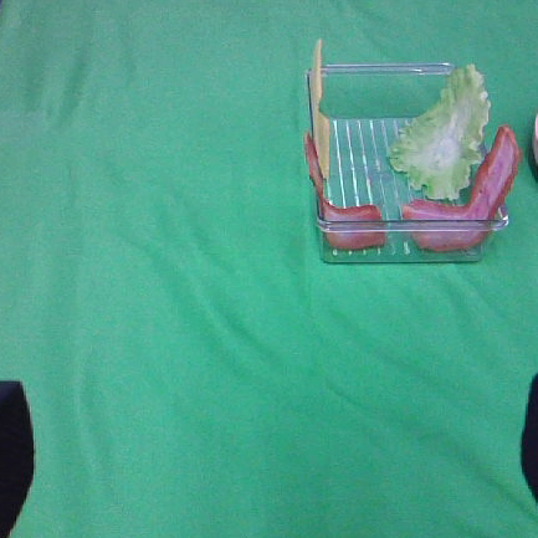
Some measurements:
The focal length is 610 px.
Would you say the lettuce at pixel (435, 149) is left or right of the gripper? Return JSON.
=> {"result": "right"}
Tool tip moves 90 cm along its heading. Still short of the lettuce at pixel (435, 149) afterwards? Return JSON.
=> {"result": false}
